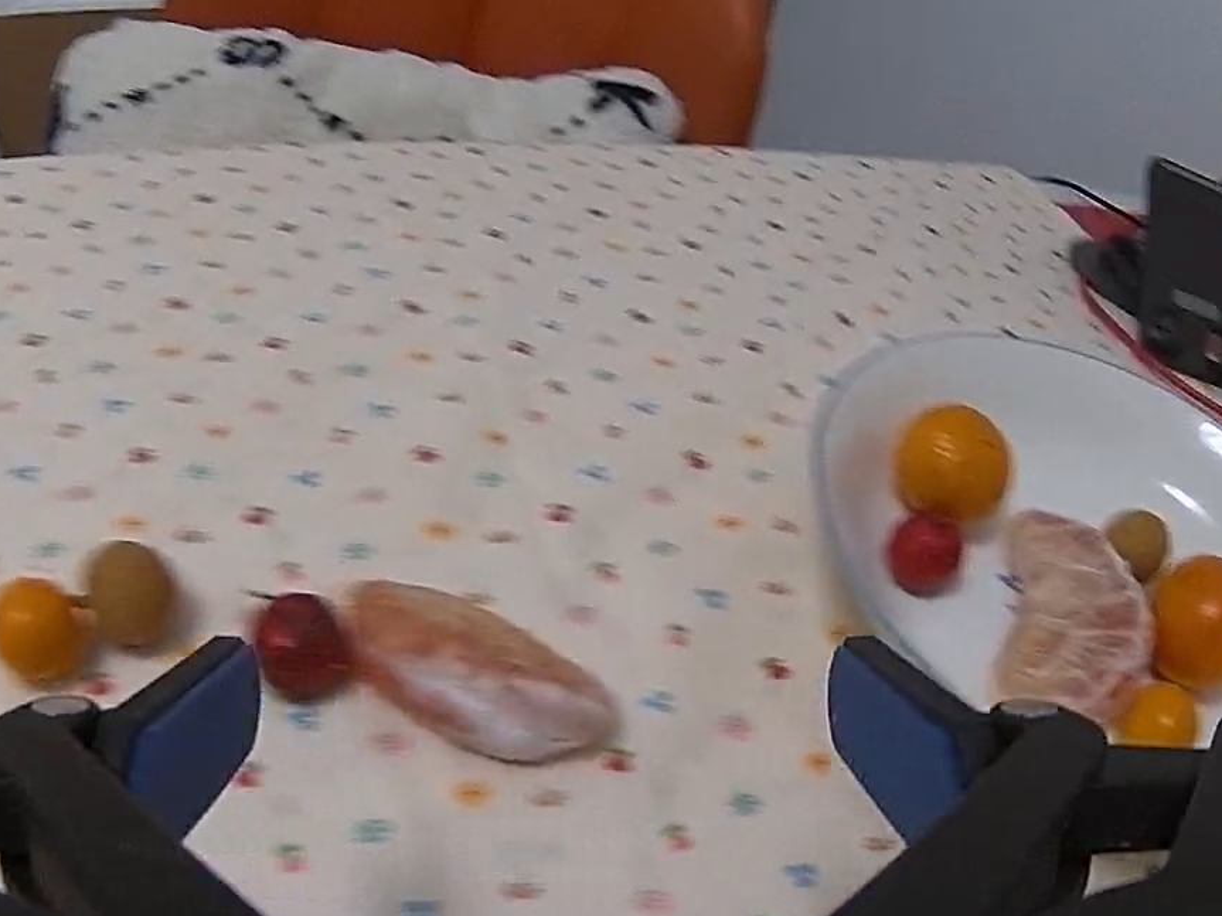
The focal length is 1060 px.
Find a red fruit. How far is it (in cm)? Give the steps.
Pixel: (303, 647)
Edge pixels: (285, 595), (318, 699)
Size in pixels = √((318 - 285)² + (699 - 595)²) = 109 px
Actual size ≈ 2.6 cm
Distance from the camera = focal length · actual size / size in pixels = 1060 · 2.6 / 109 = 25.3 cm
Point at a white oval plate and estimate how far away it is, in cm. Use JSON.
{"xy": [1106, 443], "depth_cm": 34.9}
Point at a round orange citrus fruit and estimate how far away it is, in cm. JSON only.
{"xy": [36, 629], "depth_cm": 22.5}
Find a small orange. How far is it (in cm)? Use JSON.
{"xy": [956, 462], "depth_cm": 30.4}
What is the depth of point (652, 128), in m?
0.710
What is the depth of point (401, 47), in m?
0.813
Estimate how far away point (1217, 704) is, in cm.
27.0
